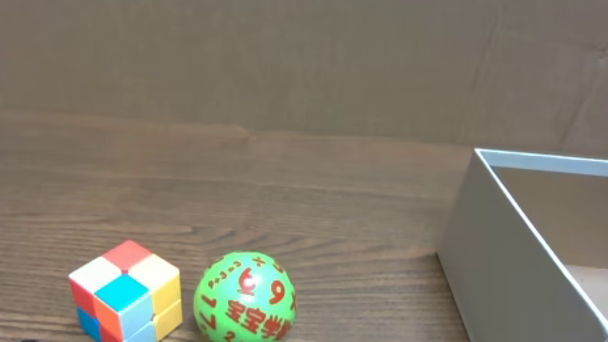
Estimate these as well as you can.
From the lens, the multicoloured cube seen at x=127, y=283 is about 0.261 meters away.
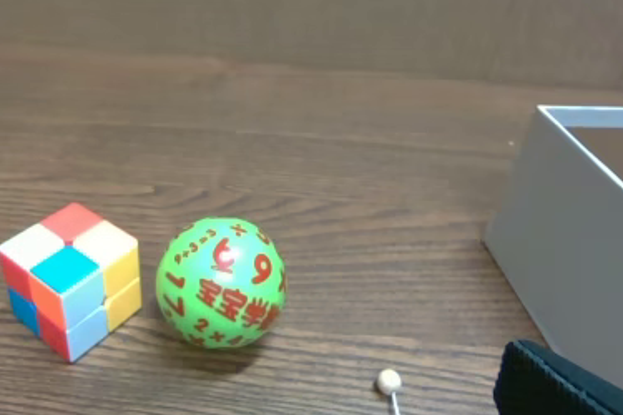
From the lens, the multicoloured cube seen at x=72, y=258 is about 0.261 meters away.
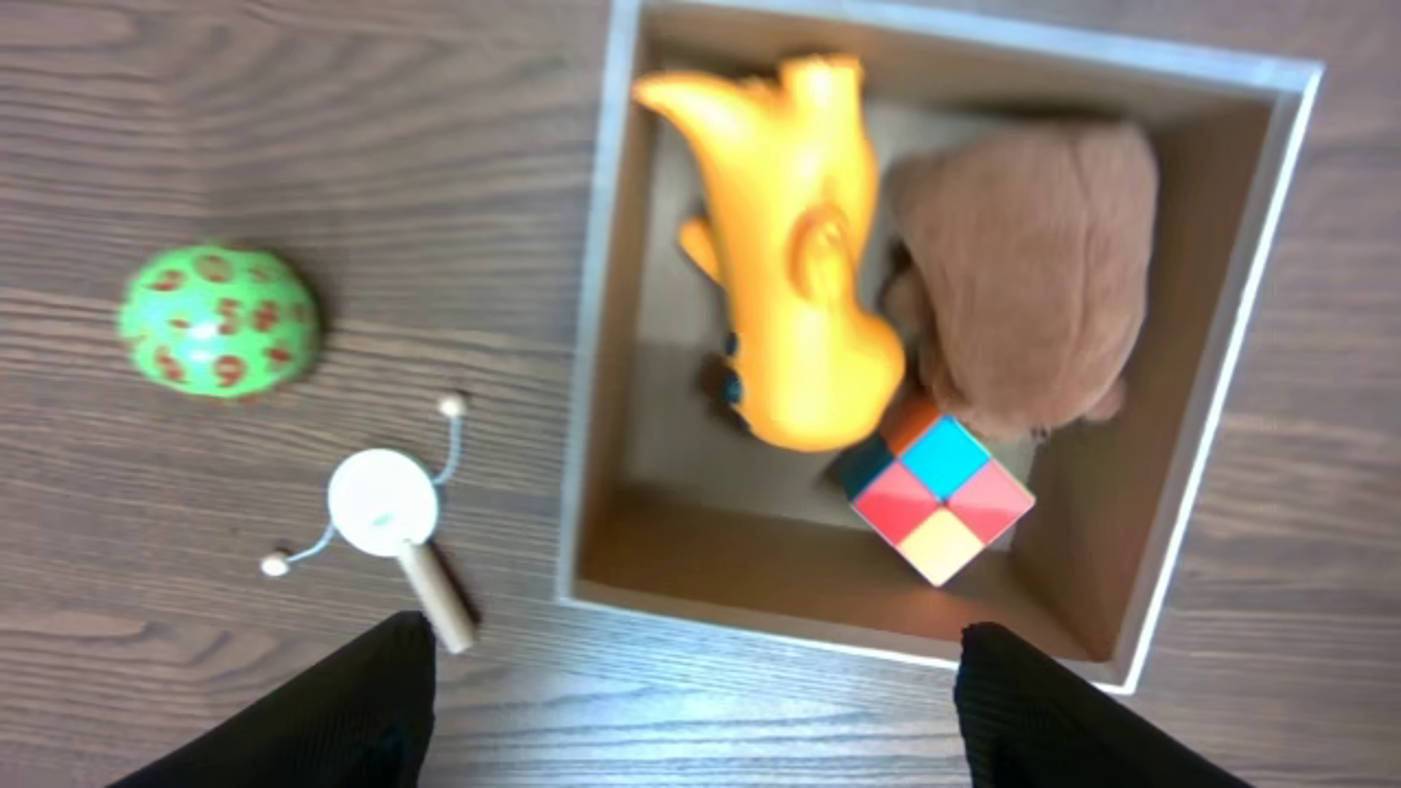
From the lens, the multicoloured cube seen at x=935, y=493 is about 0.264 meters away.
